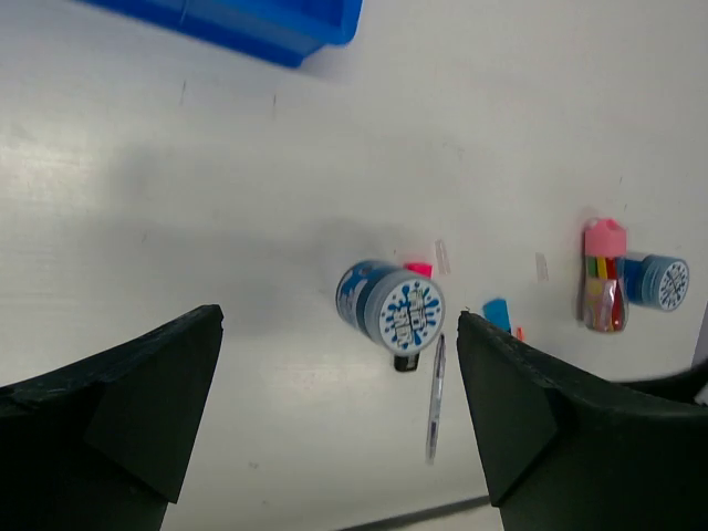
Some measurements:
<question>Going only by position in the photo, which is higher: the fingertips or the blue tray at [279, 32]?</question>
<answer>The blue tray at [279, 32]</answer>
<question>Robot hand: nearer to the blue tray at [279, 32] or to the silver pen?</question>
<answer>The blue tray</answer>
